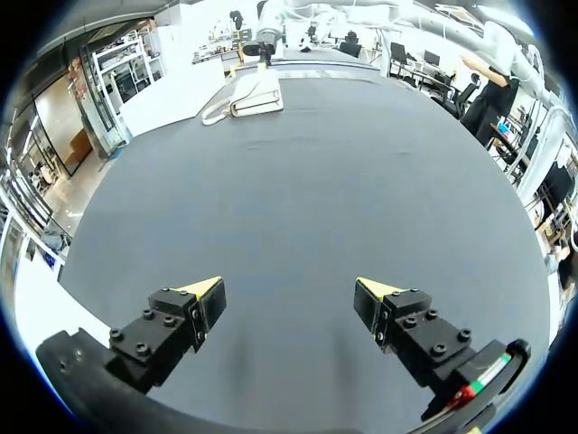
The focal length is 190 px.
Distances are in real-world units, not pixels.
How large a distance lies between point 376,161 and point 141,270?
17.41 inches

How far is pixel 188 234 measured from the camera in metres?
0.25

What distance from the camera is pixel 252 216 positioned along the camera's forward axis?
0.868 feet

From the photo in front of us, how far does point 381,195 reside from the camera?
27.4 centimetres

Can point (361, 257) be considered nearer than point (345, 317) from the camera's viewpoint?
No

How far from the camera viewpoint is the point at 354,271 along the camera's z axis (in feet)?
0.69

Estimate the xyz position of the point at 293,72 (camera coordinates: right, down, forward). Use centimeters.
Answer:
(2.2, -72.2, 77.2)

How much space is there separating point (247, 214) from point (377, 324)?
8.85 inches

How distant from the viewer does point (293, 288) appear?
204 millimetres

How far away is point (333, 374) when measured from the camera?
143 mm

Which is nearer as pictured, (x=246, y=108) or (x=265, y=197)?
(x=265, y=197)

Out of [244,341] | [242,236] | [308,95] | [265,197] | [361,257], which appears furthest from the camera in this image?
[308,95]

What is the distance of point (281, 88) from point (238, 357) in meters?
0.77

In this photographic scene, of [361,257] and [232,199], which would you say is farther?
[232,199]

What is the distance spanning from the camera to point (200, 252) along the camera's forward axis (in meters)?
0.23

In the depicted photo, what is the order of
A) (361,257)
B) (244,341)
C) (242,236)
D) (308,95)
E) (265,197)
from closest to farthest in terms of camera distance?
(244,341) < (361,257) < (242,236) < (265,197) < (308,95)

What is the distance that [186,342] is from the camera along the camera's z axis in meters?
0.06

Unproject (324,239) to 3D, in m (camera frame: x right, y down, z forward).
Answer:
(0.046, 0.030, 0.238)

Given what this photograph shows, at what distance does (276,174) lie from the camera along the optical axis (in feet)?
1.02

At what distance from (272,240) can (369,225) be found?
13.3 cm

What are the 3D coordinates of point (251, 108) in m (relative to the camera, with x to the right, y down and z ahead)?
(-0.099, -0.287, 0.447)

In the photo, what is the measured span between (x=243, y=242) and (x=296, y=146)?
8.55 inches

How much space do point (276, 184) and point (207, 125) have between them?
33.4cm
